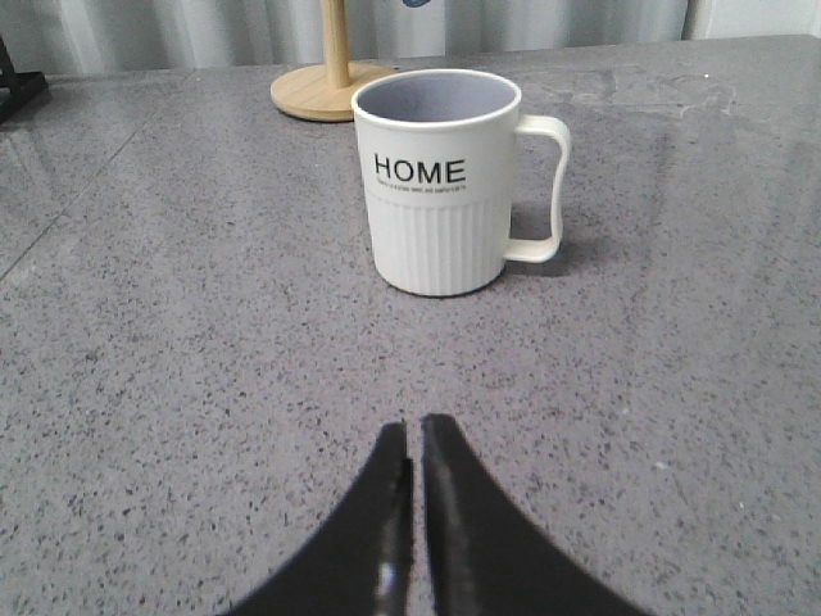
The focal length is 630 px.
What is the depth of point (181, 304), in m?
0.346
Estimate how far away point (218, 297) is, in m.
0.351
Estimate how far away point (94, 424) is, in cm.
27.7
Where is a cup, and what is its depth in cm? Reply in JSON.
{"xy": [438, 128], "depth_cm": 28.1}
